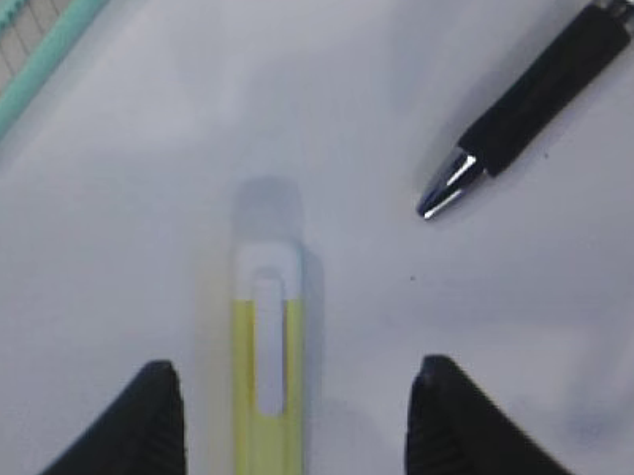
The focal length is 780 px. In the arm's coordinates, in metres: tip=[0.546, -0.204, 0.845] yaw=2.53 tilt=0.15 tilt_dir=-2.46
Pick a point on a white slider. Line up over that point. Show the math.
White slider: pixel (270, 360)
Where the gripper would land: (280, 288)
Offset right in the image ≈ -0.003 m
Offset up in the image ≈ -0.015 m
Image right, in the arm's axes = (cos(yaw), sin(yaw)) = (cos(2.53), sin(2.53)) = (-0.819, 0.574)
Image up, in the arm's axes = (-sin(yaw), cos(yaw)) = (-0.574, -0.819)
Move = offset right * image right + offset up * image up = -0.003 * (-0.819, 0.574) + (-0.015) * (-0.574, -0.819) = (0.011, 0.011) m
Target = tip + move = (0.546, -0.204) + (0.011, 0.011) = (0.557, -0.193) m
Length of the move = sqrt(0.011^2 + 0.011^2) = 0.016 m
Lined up already (within 0.02 m)? 0.016 < 0.02, so yes
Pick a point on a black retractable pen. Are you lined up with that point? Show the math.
Black retractable pen: pixel (544, 98)
Where the gripper would land: (280, 288)
Offset right in the image ≈ 0.055 m
Offset up in the image ≈ 0.037 m
Image right, in the arm's axes = (cos(yaw), sin(yaw)) = (cos(2.53), sin(2.53)) = (-0.819, 0.574)
Image up, in the arm's axes = (-sin(yaw), cos(yaw)) = (-0.574, -0.819)
Move = offset right * image right + offset up * image up = 0.055 * (-0.819, 0.574) + 0.037 * (-0.574, -0.819) = (-0.066, 0.001) m
Target = tip + move = (0.546, -0.204) + (-0.066, 0.001) = (0.480, -0.203) m
Length of the move = sqrt((-0.066)^2 + 0.001^2) = 0.066 m
Lined up (within 0.02 m)? 0.066 >= 0.02, so no
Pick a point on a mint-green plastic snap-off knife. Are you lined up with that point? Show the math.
Mint-green plastic snap-off knife: pixel (51, 3)
Where the gripper would land: (280, 288)
Offset right in the image ≈ -0.043 m
Offset up in the image ≈ 0.055 m
Image right, in the arm's axes = (cos(yaw), sin(yaw)) = (cos(2.53), sin(2.53)) = (-0.819, 0.574)
Image up, in the arm's axes = (-sin(yaw), cos(yaw)) = (-0.574, -0.819)
Move = offset right * image right + offset up * image up = -0.043 * (-0.819, 0.574) + 0.055 * (-0.574, -0.819) = (0.004, -0.070) m
Target = tip + move = (0.546, -0.204) + (0.004, -0.070) = (0.550, -0.274) m
Length of the move = sqrt(0.004^2 + (-0.070)^2) = 0.070 m
Lined up (within 0.02 m)? 0.070 >= 0.02, so no
